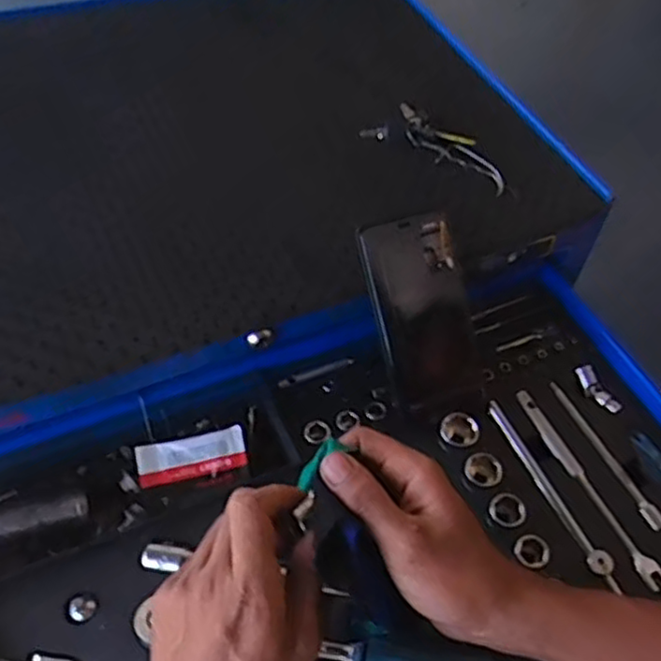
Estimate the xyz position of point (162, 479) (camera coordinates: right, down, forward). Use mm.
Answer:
(-126, 113, 520)

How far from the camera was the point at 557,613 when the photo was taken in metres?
0.371

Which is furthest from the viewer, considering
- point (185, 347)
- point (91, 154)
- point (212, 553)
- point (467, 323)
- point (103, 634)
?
point (91, 154)

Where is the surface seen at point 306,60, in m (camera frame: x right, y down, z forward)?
(-0.022, -0.264, 0.686)

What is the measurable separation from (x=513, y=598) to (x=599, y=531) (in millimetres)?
164

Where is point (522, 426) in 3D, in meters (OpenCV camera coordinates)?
(0.161, 0.080, 0.554)

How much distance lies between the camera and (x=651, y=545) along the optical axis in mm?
492

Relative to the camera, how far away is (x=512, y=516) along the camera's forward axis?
49.5 cm

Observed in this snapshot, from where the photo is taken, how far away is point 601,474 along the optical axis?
20.85 inches

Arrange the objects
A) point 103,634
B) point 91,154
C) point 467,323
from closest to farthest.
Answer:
point 103,634 < point 467,323 < point 91,154

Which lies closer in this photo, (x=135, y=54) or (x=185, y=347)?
(x=185, y=347)

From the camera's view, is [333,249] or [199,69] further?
[199,69]

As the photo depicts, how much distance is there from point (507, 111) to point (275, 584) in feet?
1.716

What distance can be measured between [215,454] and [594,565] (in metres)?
0.296

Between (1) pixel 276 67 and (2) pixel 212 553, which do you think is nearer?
(2) pixel 212 553

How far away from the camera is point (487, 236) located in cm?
57.7

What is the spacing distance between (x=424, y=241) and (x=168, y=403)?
0.237 m

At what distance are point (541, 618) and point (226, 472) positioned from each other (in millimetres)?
258

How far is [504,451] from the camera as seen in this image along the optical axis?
1.754ft

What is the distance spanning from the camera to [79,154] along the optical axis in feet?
2.084

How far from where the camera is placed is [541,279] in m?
0.634

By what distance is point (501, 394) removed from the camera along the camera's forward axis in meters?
0.565

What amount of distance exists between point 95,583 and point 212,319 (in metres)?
0.199
